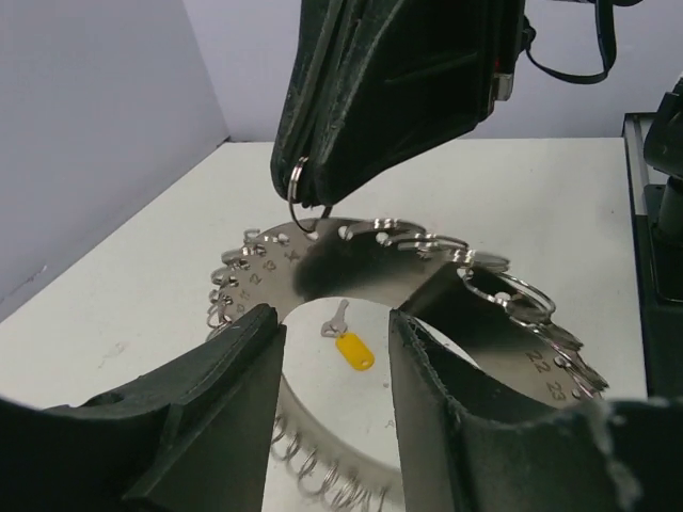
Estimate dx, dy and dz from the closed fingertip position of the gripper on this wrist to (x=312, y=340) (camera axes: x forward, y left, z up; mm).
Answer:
(302, 25, -64)

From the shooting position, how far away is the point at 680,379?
13.34 inches

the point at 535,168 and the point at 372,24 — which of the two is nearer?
the point at 372,24

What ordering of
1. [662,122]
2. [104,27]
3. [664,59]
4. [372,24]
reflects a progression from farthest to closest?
1. [104,27]
2. [664,59]
3. [662,122]
4. [372,24]

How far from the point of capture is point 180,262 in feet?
2.013

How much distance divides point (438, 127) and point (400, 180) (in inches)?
20.54

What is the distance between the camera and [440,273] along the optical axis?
132 mm

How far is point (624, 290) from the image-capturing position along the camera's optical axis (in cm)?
42.2

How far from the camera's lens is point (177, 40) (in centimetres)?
83.4

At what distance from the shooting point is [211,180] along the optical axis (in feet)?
2.631

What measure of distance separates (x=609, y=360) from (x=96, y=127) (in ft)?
2.452

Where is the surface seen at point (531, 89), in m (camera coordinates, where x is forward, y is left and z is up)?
(0.704, -0.292, 0.256)

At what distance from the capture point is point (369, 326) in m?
0.450

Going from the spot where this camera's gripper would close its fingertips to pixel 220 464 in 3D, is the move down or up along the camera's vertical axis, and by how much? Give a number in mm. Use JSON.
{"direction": "down", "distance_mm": 18}

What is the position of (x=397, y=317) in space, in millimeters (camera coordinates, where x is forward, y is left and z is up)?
(129, -16, -17)

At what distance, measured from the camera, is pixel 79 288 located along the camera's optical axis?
0.613 metres

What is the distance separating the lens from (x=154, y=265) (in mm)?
623

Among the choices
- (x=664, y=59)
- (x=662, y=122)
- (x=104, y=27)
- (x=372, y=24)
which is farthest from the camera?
(x=104, y=27)

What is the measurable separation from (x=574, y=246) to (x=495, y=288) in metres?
0.410

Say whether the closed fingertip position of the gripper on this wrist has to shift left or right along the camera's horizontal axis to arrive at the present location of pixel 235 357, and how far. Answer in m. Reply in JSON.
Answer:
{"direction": "left", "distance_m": 0.019}

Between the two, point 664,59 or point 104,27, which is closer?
point 664,59

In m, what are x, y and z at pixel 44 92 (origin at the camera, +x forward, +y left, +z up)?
(0.638, 0.409, 0.226)

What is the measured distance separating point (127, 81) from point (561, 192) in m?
0.682

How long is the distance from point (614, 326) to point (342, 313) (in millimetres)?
248

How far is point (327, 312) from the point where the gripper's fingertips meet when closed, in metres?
0.332

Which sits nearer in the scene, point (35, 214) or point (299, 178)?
point (299, 178)

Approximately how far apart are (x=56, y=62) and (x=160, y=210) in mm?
247
